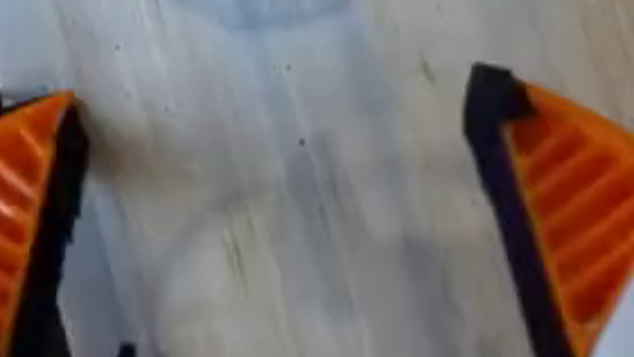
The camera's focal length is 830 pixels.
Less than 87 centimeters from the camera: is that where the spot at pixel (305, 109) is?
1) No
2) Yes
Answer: 2)
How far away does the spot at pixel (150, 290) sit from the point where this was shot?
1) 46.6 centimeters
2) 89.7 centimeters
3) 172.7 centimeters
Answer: 1)
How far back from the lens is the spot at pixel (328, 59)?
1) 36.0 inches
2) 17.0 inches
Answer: 2)
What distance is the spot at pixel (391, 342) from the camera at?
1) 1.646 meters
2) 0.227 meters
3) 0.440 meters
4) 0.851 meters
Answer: 3)
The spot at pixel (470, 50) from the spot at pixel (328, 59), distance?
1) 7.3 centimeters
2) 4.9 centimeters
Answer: 1)
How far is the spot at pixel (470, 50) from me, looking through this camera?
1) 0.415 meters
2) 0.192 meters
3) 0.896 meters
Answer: 1)
